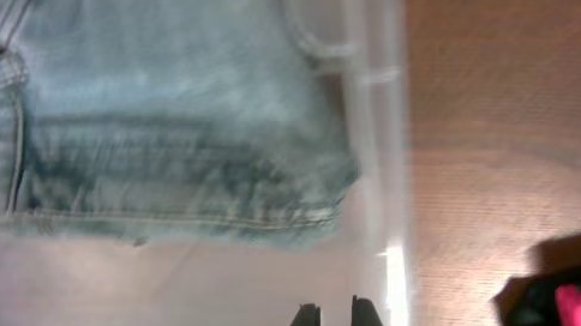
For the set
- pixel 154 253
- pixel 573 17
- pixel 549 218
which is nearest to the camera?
pixel 573 17

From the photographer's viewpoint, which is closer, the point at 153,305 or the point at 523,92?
the point at 523,92

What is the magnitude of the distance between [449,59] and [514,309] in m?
0.16

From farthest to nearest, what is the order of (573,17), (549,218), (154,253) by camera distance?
(154,253)
(549,218)
(573,17)

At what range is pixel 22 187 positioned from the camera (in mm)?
205

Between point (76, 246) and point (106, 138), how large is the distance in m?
0.12

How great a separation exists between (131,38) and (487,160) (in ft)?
0.65

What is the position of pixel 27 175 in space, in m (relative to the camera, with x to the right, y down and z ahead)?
(-0.132, 0.007, 0.206)

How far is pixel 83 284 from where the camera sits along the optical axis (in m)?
0.29

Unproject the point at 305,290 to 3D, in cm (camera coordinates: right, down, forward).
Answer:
(1.0, 8.6, 25.8)

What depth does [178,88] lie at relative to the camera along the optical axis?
0.647 ft

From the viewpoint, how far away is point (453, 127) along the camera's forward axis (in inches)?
8.33

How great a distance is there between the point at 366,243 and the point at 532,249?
100 mm

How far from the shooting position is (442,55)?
0.20 metres

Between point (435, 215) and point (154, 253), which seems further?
point (154, 253)

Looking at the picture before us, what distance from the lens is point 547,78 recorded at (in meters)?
0.20

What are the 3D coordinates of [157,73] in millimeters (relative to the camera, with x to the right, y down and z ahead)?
(-64, -43, 197)

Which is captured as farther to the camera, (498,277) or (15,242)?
(15,242)

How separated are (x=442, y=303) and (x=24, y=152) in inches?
10.04

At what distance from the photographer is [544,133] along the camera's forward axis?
203 mm

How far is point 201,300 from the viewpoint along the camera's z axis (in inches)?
10.83

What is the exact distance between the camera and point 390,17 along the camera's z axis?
0.20 m

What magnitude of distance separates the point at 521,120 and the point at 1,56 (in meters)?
0.27
